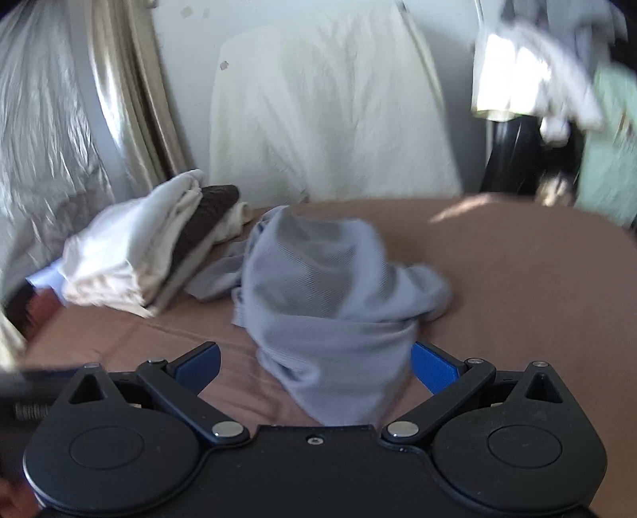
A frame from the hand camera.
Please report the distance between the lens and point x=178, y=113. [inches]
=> ~49.4 in
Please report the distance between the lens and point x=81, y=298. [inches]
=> ~18.6 in
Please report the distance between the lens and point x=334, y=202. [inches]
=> ~28.7 in
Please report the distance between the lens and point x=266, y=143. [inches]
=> ~34.5 in
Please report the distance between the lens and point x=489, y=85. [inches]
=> ~23.9 in
